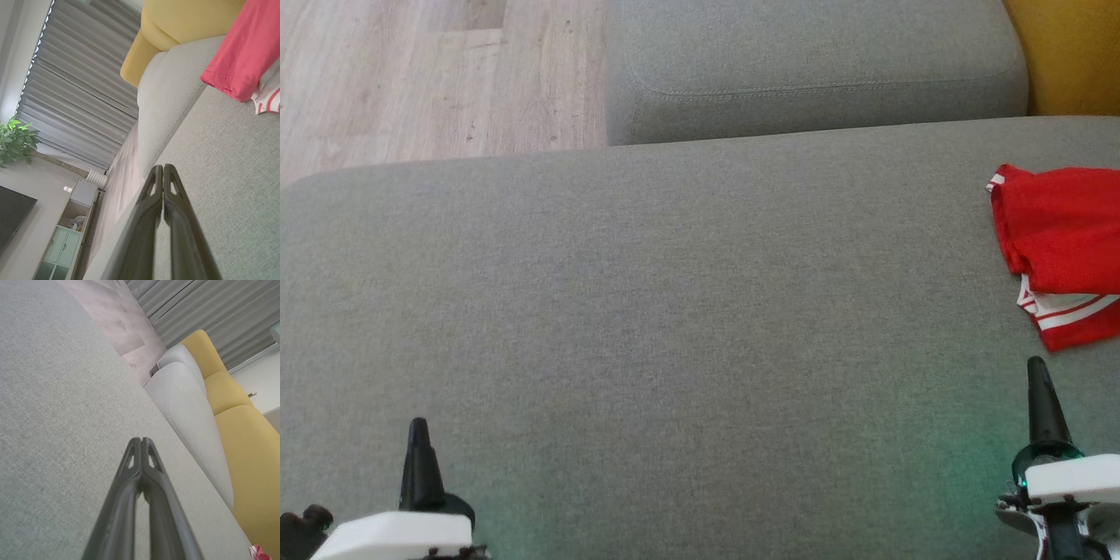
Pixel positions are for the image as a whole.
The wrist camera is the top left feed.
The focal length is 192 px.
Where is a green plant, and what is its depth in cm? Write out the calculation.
Location: (13, 140)
Edge pixels: (3, 168), (21, 123)
Span in pixels = √((21 - 3)² + (168 - 123)²) = 48 px
Actual span ≈ 74.7 cm
Distance from the camera = focal length × actual span / span in pixels = 192 × 74.7 / 48 = 298.8 cm
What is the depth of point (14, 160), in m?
3.040
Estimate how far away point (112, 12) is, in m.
2.934
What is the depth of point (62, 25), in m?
2.948
